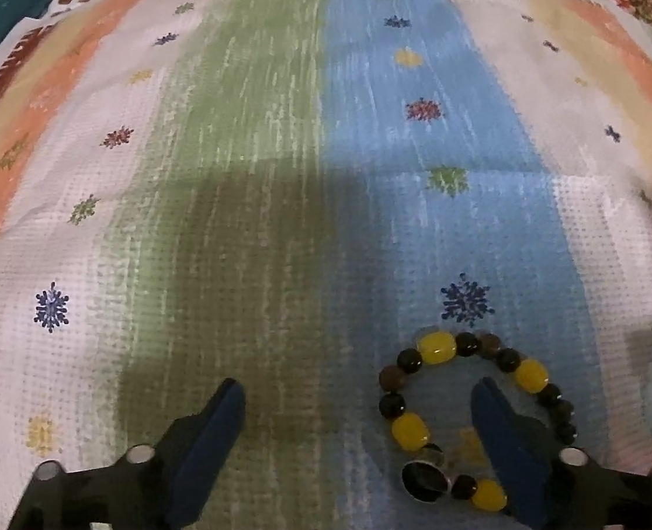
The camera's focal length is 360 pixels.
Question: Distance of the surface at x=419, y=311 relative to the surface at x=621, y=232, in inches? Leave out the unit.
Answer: 5.0

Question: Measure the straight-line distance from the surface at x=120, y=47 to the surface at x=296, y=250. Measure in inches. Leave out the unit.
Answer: 11.0

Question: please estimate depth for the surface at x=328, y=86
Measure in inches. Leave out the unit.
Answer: 7.6

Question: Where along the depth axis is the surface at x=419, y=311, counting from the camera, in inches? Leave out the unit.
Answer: 5.3

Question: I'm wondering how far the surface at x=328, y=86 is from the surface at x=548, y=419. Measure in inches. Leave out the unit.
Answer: 8.0

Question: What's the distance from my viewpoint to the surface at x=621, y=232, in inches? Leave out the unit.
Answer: 5.7

